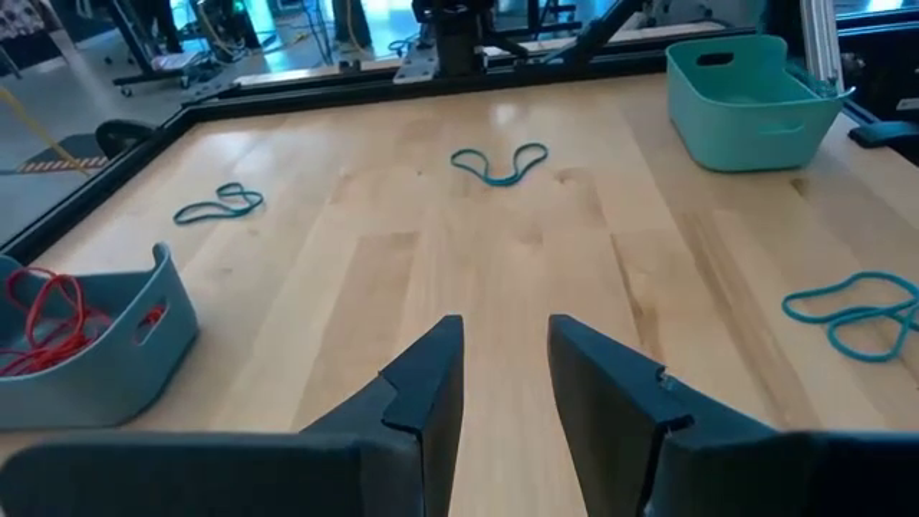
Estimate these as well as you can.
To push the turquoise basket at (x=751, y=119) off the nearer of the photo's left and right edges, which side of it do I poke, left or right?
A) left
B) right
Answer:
A
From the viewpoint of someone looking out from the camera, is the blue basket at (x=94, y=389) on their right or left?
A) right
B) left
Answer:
B
